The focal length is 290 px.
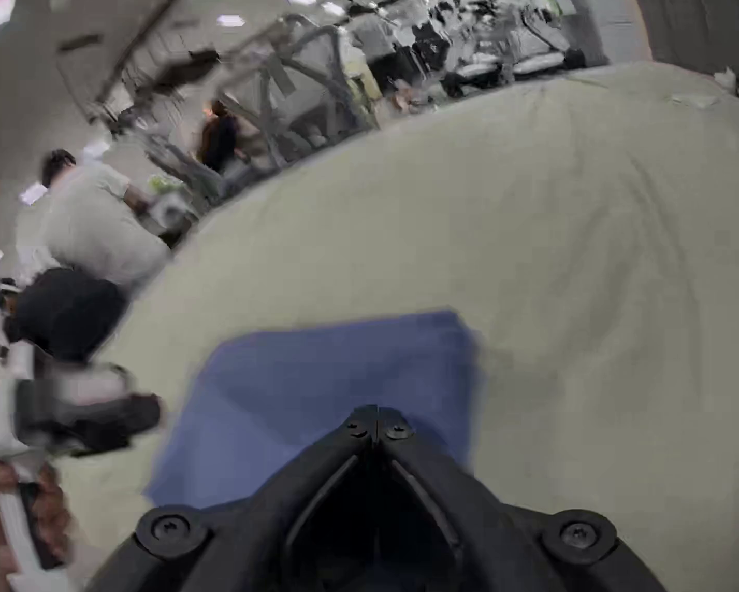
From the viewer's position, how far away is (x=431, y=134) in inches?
21.78

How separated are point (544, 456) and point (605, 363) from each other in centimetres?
6.2

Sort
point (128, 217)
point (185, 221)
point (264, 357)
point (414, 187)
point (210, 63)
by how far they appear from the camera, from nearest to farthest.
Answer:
point (264, 357), point (414, 187), point (128, 217), point (185, 221), point (210, 63)

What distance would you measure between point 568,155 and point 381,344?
312 mm

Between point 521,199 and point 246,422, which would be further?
point 521,199

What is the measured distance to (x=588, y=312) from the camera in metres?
0.15

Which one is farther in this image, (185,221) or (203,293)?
(185,221)

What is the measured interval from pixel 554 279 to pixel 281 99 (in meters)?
1.14

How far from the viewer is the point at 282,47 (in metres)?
0.73

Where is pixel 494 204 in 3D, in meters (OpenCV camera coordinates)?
(0.128, -0.093, 0.275)

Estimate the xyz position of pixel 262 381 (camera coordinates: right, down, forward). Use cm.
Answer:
(-9.2, 7.4, 23.6)

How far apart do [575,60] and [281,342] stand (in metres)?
2.98

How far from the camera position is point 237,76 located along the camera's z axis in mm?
795

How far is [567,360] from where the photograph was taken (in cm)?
14.0

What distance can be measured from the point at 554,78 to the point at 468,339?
2.731 ft

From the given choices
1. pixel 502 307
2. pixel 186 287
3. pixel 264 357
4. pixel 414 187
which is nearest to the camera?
pixel 502 307

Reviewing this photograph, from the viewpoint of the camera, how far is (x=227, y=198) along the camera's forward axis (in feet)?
5.19

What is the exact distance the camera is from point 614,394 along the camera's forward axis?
11.2 centimetres

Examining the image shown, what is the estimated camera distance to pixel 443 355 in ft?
0.59

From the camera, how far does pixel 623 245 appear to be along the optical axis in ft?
0.54

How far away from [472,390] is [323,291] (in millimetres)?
190

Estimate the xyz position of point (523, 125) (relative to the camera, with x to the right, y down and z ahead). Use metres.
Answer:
(0.254, -0.280, 0.390)

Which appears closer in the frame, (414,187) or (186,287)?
(414,187)
